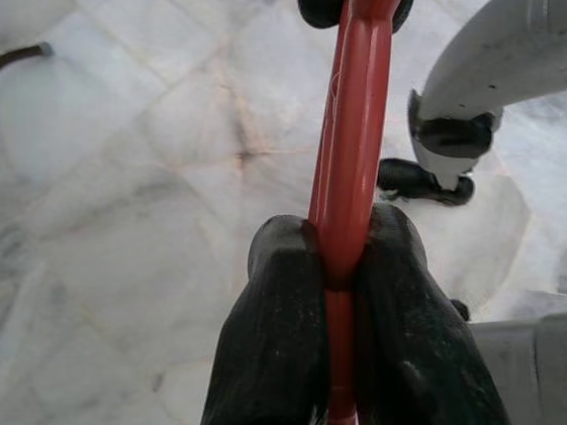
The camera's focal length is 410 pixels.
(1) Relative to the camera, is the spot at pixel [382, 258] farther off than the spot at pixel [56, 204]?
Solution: No
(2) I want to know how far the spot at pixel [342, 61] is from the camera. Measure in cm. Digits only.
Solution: 8.0
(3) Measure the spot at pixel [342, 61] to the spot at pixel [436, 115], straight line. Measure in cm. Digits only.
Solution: 39.2
